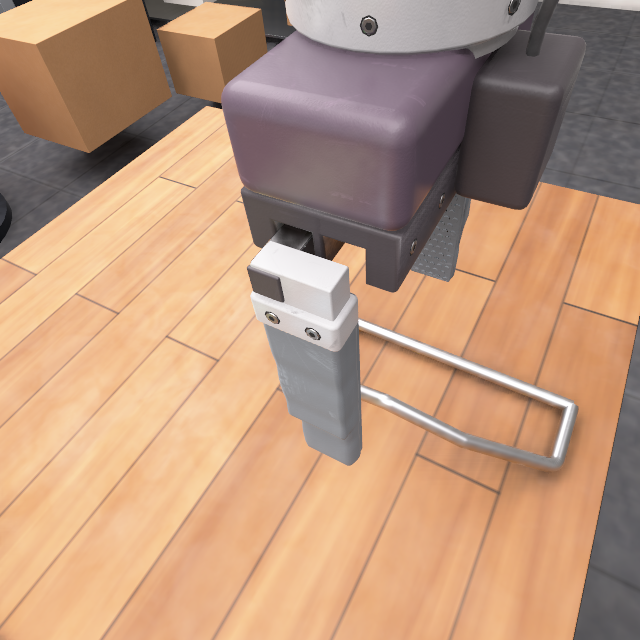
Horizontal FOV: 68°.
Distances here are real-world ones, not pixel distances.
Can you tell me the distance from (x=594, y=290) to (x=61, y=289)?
594 millimetres

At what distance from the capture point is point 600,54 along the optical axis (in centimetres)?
253.1

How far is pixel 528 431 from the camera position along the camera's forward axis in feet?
1.331

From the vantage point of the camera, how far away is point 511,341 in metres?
0.466

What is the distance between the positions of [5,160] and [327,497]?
2.597 metres

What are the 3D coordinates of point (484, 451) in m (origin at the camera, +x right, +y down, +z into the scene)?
(0.125, 0.100, 0.361)

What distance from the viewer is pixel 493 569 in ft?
1.121

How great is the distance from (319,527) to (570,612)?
7.08 inches

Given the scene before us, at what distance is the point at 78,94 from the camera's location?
5.775ft

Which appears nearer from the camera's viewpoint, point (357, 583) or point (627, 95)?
point (357, 583)

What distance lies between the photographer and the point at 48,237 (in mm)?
623

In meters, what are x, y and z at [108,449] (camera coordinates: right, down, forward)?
(-0.188, 0.115, 0.424)

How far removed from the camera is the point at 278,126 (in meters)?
0.104

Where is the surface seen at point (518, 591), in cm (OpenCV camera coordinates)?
(13.8, 18.9, 33.2)

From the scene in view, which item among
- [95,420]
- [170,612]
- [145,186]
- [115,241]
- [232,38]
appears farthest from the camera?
[232,38]

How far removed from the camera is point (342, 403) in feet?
0.512

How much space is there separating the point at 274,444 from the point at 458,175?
1.070ft

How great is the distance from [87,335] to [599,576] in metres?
1.111

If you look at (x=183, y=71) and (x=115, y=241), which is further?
(x=183, y=71)

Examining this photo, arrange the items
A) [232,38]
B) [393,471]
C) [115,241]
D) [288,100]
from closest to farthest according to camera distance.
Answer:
[288,100], [393,471], [115,241], [232,38]

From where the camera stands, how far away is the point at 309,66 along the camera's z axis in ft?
0.352

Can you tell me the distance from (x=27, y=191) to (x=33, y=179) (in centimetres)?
9.2
